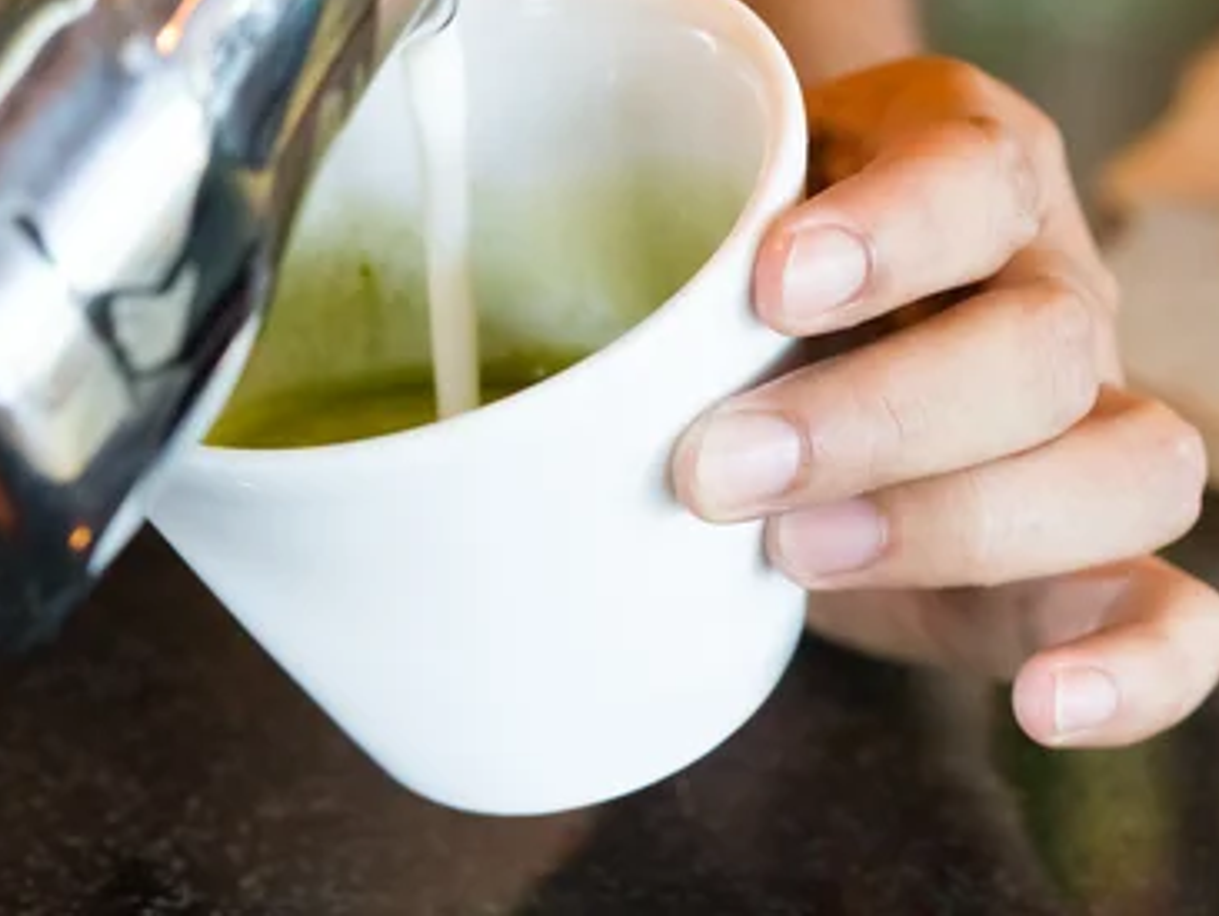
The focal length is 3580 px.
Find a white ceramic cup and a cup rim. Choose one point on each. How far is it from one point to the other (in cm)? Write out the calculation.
White ceramic cup: pixel (554, 481), depth ≈ 43.8 cm
Cup rim: pixel (734, 238), depth ≈ 44.4 cm
Offset in the image plane ≈ 3.7 cm
Depth offset = 44.4 − 43.8 = 0.6 cm
Straight-line distance = √(offset in the image plane² + depth offset²) = √(3.7² + 0.6²) = 3.7 cm
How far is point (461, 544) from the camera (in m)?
0.443
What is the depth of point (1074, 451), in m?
0.508
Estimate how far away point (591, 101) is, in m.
0.510
